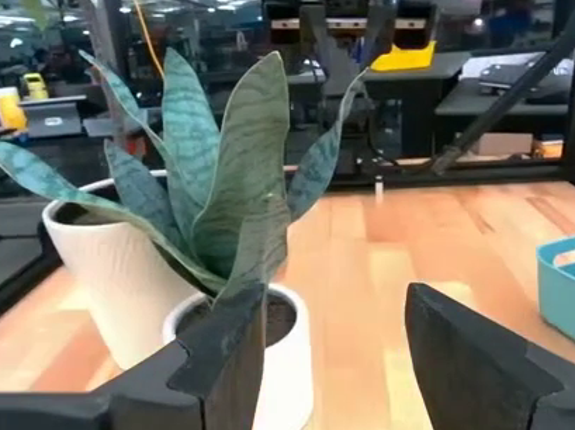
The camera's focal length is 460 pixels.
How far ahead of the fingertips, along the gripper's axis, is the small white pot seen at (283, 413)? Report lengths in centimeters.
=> Roughly 12.6 cm.
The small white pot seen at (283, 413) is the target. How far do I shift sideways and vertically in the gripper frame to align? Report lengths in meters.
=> Left: 0.016 m, down: 0.151 m.
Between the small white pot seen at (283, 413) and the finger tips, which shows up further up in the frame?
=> The finger tips.
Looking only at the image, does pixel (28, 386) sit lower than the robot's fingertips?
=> Yes.
